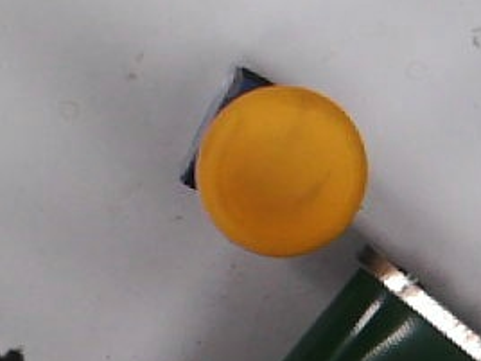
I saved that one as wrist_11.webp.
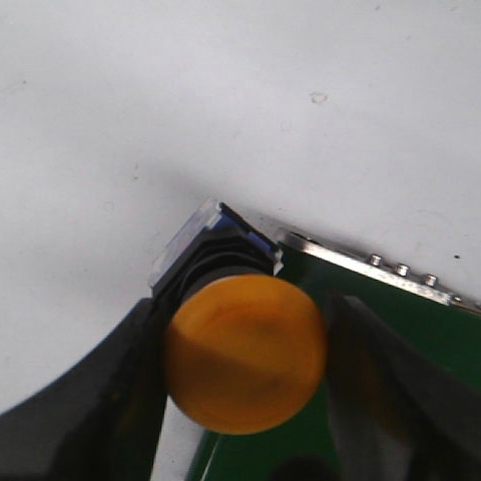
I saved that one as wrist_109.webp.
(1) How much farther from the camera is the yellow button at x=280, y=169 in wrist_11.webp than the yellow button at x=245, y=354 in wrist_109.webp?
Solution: 8.4 centimeters
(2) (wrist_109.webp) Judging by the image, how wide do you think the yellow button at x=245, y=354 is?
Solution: 3.6 centimeters
